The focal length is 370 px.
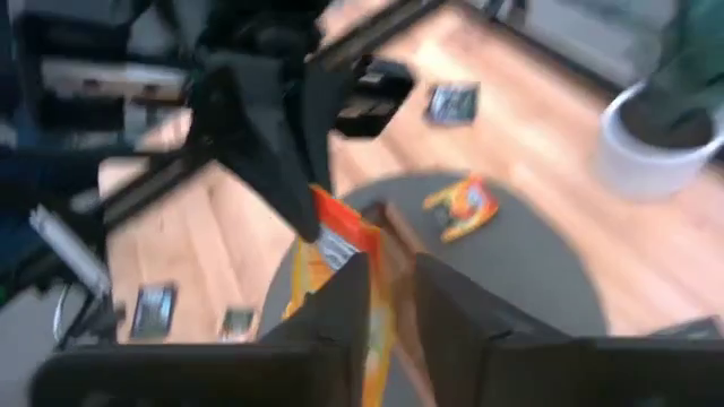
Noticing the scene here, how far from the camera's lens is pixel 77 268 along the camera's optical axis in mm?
560

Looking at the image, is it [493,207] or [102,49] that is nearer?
[102,49]

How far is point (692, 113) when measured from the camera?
1.039ft

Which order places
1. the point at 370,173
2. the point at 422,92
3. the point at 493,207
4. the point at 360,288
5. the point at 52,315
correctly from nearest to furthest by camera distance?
the point at 360,288
the point at 493,207
the point at 370,173
the point at 422,92
the point at 52,315

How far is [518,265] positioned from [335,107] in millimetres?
304

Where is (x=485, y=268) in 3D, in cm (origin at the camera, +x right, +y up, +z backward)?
(14.0, -6.9, -40.1)

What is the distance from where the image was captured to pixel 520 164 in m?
0.450

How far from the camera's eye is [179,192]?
623mm

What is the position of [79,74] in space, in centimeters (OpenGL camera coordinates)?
(-11.0, 5.2, -14.3)

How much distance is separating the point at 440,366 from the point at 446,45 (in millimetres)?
599

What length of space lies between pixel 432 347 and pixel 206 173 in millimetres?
606

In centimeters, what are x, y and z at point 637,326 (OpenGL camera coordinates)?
(25.8, -11.1, -33.5)

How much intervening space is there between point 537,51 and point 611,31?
0.105 m

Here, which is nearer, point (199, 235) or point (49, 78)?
point (49, 78)

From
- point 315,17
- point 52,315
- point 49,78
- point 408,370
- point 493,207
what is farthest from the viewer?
point 52,315

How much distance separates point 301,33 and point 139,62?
74 mm

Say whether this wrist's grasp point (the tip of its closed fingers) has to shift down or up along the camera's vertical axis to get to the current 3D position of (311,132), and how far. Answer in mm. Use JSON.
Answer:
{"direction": "up", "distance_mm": 51}

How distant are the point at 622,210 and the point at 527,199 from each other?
9.4 cm

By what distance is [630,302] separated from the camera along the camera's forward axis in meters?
0.346

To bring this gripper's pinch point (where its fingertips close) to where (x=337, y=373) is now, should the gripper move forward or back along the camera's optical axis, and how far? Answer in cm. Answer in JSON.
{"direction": "back", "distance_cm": 5.7}

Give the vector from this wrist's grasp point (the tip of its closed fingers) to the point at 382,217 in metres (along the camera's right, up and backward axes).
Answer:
(0.017, 0.005, -0.309)

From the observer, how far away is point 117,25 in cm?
13.6

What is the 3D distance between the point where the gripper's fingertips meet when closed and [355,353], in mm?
38

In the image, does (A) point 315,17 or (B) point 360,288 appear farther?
(A) point 315,17

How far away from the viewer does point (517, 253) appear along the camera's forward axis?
1.306 feet

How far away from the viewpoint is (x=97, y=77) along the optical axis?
0.145 meters

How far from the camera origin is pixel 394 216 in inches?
16.23
